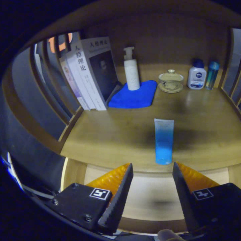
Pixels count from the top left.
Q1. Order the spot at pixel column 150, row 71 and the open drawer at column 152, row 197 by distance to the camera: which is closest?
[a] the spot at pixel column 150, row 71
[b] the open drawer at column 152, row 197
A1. [b]

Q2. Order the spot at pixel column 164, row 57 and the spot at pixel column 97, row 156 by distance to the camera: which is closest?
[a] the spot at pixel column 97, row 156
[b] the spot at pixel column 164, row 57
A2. [a]

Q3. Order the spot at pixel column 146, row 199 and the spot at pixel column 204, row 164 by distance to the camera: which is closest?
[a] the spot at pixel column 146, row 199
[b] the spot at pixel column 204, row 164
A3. [b]

